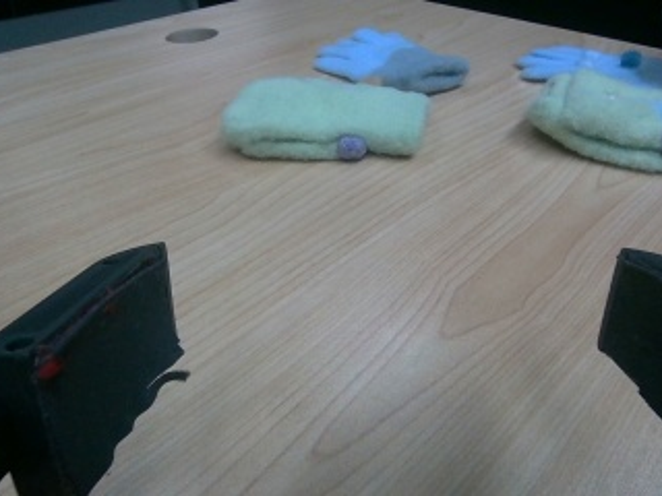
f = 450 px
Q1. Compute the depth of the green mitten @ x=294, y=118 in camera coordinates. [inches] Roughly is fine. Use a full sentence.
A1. The green mitten @ x=294, y=118 appears at a camera distance of 9 inches.

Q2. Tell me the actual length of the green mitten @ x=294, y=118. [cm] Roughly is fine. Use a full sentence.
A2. From one end to the other, the green mitten @ x=294, y=118 is roughly 11 centimeters.

